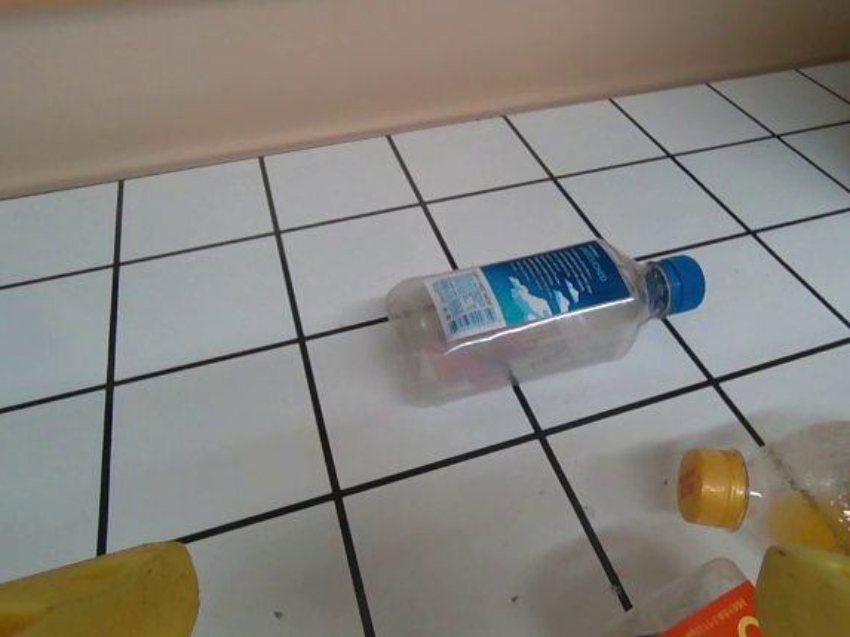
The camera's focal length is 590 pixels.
* **the blue-labelled bottle seen at (537, 303) forward distance from tips along the tool axis:** 18.4 cm.
* **lateral correction for the blue-labelled bottle seen at (537, 303):** Right 3.0 cm.
